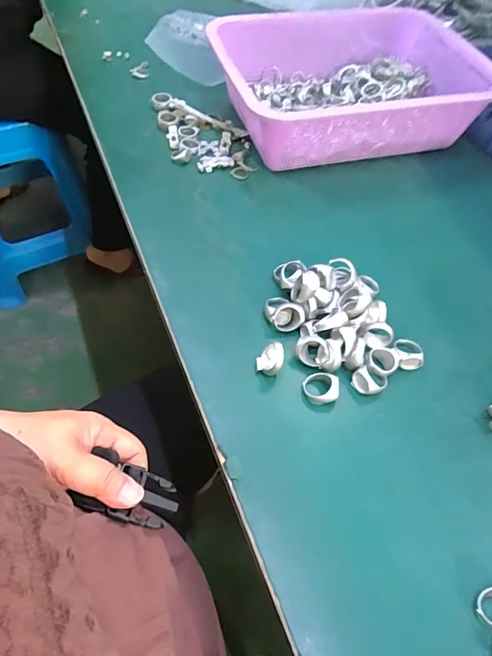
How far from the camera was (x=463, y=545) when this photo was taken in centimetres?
27.4

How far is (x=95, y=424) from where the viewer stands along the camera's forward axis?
11.08 inches

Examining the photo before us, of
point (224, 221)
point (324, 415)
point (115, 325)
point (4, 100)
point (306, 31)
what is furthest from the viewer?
point (115, 325)

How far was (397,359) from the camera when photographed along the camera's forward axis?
338 mm

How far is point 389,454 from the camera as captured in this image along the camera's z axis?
0.309 m

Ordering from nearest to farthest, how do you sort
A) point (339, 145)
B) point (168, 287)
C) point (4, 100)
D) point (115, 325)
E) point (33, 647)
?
point (33, 647) < point (168, 287) < point (339, 145) < point (4, 100) < point (115, 325)

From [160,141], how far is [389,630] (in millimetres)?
513

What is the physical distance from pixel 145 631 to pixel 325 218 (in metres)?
0.393

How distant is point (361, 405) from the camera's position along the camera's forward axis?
328mm

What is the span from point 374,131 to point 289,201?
0.127 metres

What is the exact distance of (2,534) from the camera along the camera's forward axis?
0.441 ft

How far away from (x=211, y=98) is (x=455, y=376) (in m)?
0.464

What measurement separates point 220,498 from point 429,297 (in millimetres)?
622

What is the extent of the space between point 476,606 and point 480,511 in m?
0.063

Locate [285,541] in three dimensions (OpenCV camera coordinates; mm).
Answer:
(26, 140, 265)

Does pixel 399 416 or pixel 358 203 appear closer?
pixel 399 416

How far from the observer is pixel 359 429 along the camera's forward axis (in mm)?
318

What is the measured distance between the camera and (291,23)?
53.9 centimetres

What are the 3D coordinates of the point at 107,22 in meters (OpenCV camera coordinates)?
(-0.214, -0.468, 0.671)

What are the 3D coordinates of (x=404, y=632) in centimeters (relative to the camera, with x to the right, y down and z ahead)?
(9.4, 18.1, 24.0)

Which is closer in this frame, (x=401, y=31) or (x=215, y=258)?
(x=215, y=258)

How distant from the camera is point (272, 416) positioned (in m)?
0.317

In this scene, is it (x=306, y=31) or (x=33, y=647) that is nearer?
(x=33, y=647)
